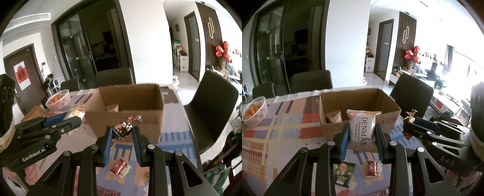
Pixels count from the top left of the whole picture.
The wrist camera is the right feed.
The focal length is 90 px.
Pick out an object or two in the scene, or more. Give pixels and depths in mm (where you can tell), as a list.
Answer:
- tabletop [272,135]
- patterned tablecloth [279,135]
- white snack bag [363,129]: 104 mm

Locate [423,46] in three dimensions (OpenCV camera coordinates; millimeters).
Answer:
(1961, -1812, 2085)

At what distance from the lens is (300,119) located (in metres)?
0.37

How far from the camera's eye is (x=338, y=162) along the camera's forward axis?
63mm

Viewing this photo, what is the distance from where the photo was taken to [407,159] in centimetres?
6.2

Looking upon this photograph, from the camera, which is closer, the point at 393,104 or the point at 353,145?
the point at 353,145

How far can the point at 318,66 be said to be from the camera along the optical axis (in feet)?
4.24

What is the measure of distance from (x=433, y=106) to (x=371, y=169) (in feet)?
6.56

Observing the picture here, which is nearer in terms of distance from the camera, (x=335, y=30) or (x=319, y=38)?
(x=335, y=30)

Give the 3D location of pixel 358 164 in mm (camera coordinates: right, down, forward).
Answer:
(-10, 199, 250)

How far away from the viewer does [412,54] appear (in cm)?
204.7

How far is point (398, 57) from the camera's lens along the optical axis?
220.5 centimetres

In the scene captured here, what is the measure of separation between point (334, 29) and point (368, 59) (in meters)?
2.55

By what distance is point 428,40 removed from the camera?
77.89 inches

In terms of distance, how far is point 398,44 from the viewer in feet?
6.45

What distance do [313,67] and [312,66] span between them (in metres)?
0.04

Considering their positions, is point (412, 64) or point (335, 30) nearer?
point (335, 30)

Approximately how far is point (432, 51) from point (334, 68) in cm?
337.9
